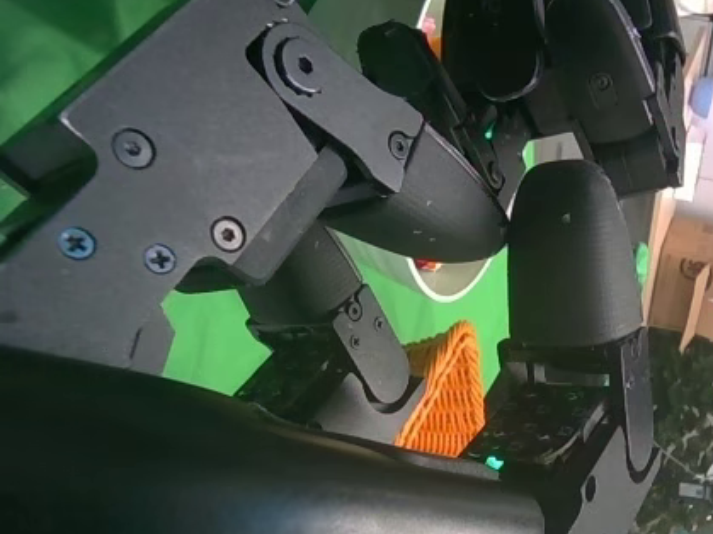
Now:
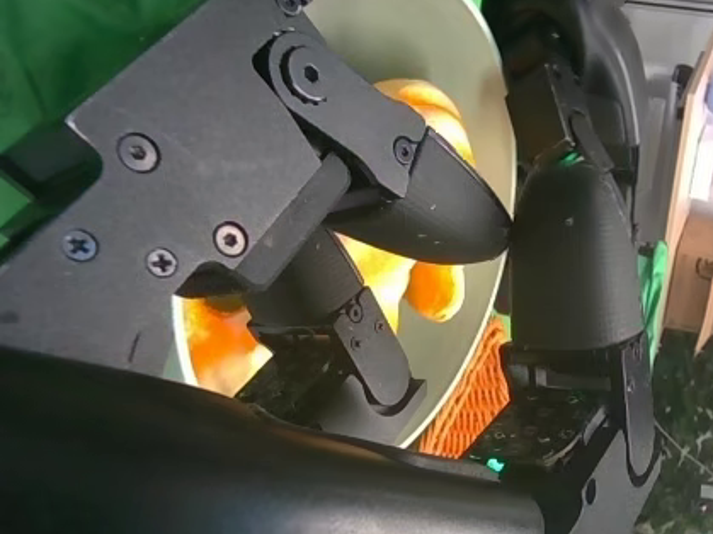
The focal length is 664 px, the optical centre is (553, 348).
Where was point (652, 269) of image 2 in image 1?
[636, 269]
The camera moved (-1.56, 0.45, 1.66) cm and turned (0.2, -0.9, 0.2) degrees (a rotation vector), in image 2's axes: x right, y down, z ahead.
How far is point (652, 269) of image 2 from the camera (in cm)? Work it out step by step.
Same point in image 1: (636, 269)
Lens distortion: small
Without the rotation = (636, 269) rotated by (-0.2, 0.9, -0.2) degrees = (646, 271)
Disparity in x = 646 - 652 = -6 px, too small to triangulate
Depth ≈ 137.3 cm
